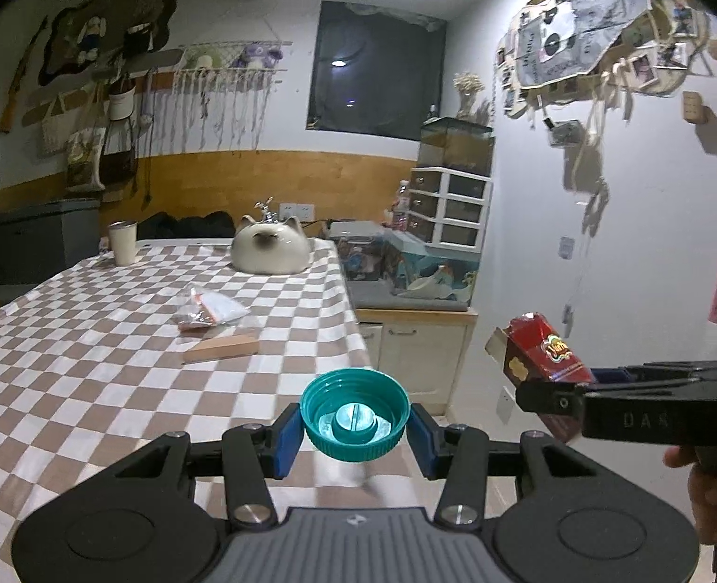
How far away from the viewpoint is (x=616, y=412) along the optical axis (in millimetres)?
104

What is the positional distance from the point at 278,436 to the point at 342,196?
164.4 centimetres

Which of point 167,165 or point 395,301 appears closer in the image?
point 395,301

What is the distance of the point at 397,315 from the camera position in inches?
49.35

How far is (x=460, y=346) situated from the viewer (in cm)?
134.9

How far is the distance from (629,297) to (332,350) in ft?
2.059

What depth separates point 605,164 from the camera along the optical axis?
2.078 feet

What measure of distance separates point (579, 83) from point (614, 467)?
36.36 inches

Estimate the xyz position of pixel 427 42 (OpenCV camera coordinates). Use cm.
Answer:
(37.2, -137.5, 153.9)

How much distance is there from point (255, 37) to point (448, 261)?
1.421 metres

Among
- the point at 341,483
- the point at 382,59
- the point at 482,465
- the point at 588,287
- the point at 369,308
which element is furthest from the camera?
the point at 382,59

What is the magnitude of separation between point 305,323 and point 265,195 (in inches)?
50.62

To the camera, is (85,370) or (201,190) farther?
(201,190)

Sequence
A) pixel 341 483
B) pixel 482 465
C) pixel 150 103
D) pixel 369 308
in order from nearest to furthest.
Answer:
1. pixel 482 465
2. pixel 341 483
3. pixel 369 308
4. pixel 150 103

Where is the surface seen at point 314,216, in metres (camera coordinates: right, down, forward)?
(-0.212, -0.367, 1.670)

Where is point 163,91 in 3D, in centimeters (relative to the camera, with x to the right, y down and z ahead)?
(-95.7, -103.0, 134.3)

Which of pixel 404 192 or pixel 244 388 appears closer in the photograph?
pixel 244 388

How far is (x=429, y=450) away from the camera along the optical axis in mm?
104

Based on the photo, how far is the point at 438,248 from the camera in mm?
1240

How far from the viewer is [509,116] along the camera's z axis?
1043 mm

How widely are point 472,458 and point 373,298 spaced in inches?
46.83

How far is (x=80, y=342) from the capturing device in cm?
36.4

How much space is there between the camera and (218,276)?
0.671m
